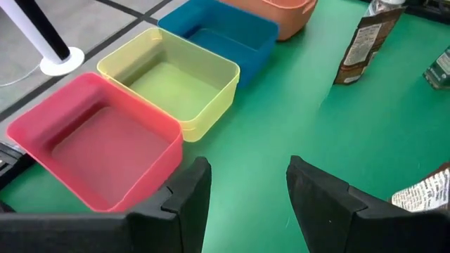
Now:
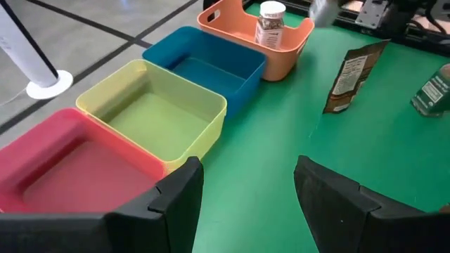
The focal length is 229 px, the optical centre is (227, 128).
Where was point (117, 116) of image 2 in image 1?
[134, 83]
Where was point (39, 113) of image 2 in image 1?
[53, 88]
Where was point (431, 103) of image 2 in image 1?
[444, 75]
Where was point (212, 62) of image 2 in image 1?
[225, 34]
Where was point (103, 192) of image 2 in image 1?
[123, 152]
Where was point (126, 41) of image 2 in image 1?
[135, 18]
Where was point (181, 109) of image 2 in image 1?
[194, 78]
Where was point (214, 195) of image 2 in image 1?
[226, 157]
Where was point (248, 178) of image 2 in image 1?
[258, 142]
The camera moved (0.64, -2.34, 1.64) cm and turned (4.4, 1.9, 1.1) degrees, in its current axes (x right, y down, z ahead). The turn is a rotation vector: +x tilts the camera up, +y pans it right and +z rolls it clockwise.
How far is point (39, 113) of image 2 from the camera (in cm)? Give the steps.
In image 1: (53, 88)
Lens distortion: small
Corrected for the turn = (53, 88) rotated by (-4.4, -1.9, -1.1) degrees = (42, 109)
Parallax in y = 109 - 113 = -4 px, too small to triangulate
Depth ~ 146.8 cm
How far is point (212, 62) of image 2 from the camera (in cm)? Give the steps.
In image 1: (225, 34)
Lens distortion: small
Corrected for the turn = (225, 34) rotated by (-4.4, -1.9, -1.1) degrees = (216, 54)
Parallax in y = 54 - 62 = -8 px, too small to triangulate
Depth ~ 46.0 cm
